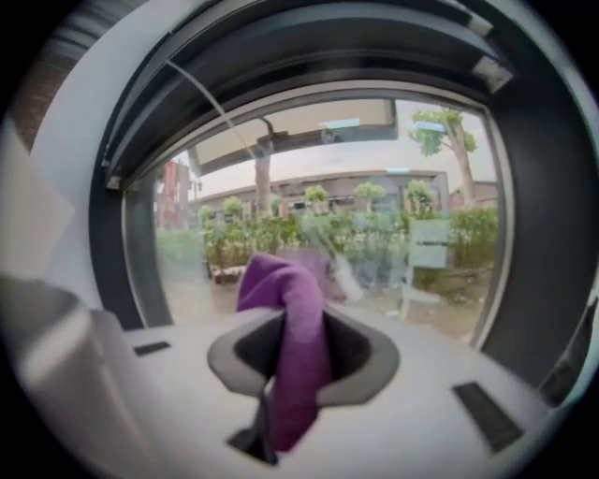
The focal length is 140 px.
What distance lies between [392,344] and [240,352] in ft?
0.22

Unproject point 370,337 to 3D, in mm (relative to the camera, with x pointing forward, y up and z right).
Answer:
(53, -47, 31)

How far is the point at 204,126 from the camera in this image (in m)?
0.14

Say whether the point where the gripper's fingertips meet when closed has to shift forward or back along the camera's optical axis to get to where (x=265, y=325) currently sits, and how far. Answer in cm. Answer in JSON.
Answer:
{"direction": "back", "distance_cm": 3.6}

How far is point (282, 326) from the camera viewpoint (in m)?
0.09

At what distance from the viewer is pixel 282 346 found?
80 millimetres

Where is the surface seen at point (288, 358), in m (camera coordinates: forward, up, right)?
(0.073, -0.078, -0.009)

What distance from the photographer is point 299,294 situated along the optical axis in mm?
96

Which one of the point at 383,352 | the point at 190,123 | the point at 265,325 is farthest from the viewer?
the point at 190,123

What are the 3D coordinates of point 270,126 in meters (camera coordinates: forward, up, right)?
(0.145, 0.134, -0.040)

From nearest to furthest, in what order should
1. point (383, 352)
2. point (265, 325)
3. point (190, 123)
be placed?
point (383, 352), point (265, 325), point (190, 123)

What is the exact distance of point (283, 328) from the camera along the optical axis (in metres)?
0.09

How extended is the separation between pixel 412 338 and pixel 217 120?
275 mm

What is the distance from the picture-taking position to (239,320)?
0.07 metres

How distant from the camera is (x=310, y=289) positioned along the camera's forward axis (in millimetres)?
99

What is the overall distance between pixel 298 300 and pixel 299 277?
18 millimetres

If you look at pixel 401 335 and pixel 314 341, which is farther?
pixel 314 341

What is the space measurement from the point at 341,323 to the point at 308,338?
0.03 metres

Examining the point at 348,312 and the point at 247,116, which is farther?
the point at 247,116

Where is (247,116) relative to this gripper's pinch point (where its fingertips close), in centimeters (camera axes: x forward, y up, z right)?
(3.6, 20.7, -6.4)

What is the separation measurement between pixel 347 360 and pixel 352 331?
0.92 inches

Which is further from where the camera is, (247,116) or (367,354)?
(247,116)

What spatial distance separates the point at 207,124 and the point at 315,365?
0.927 feet

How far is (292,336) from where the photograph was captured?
0.261ft

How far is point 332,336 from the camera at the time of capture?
0.08 m

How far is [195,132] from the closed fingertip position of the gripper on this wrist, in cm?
25.9

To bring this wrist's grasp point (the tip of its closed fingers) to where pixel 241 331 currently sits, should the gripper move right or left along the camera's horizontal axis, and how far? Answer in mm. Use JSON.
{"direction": "left", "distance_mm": 23}
